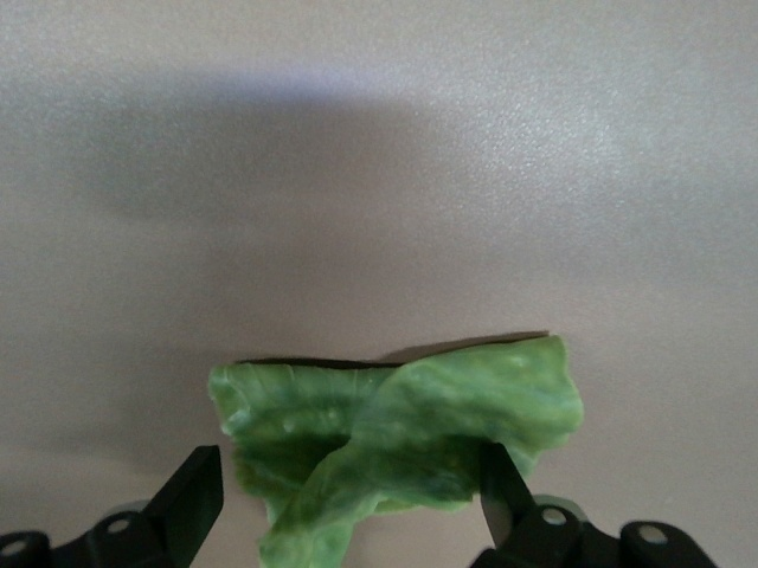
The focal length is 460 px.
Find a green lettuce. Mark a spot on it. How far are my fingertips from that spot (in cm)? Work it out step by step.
Where the fingertips would meet: pixel (351, 452), depth ≈ 16.4 cm
Green lettuce: pixel (338, 446), depth ≈ 14.8 cm
Ahead = object depth − fingertip depth = 14.8 − 16.4 = -1.6 cm
Right of the fingertips ≈ -0.3 cm
Down from the fingertips ≈ -0.8 cm
Straight-line distance = √(ahead² + right² + down²) = √((-1.6)² + (-0.3)² + (-0.8)²) = 1.8 cm
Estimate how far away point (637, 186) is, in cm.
13.0
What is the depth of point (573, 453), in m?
0.16
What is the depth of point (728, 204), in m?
0.13
